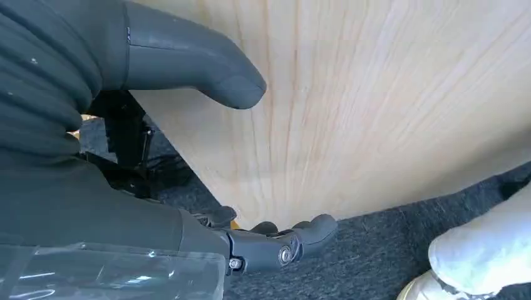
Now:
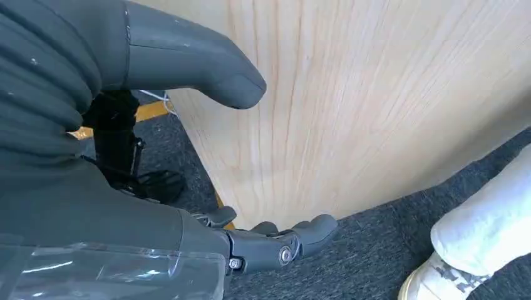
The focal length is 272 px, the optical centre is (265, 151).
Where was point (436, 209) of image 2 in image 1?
[447, 218]
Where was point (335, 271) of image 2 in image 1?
[335, 270]
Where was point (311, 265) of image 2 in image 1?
[312, 261]
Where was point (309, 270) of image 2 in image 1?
[309, 266]
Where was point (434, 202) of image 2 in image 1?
[446, 211]
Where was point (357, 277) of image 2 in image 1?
[357, 279]
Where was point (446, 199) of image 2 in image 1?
[460, 209]
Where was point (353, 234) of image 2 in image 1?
[357, 235]
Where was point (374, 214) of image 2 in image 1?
[381, 218]
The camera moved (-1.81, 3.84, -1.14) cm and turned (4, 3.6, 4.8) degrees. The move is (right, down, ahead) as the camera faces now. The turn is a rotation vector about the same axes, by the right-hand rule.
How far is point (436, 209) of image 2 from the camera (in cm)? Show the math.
In image 1: (447, 218)
Lens distortion: small
With the camera's turn undone = (447, 218) rotated by (-4, -3.6, -4.8) degrees = (432, 221)
Disparity in y = 221 - 209 = 12 px
Pixels from centre = 221 - 151 = 70 px
Depth = (focal length * move down - pixels from centre * move ahead) / disparity = (272 * 3.84 - 70 * (-1.14)) / 12 = (1044.48 - (-79.8)) / 12 = 1124.28 / 12 = 93.7 cm
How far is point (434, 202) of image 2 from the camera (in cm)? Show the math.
In image 1: (446, 211)
Lens distortion: small
With the camera's turn undone = (446, 211) rotated by (-4, -3.6, -4.8) degrees = (430, 214)
Disparity in y = 214 - 202 = 12 px
Pixels from centre = 214 - 151 = 63 px
Depth = (focal length * move down - pixels from centre * move ahead) / disparity = (272 * 3.84 - 63 * (-1.14)) / 12 = (1044.48 - (-71.82)) / 12 = 1116.3 / 12 = 93.0 cm
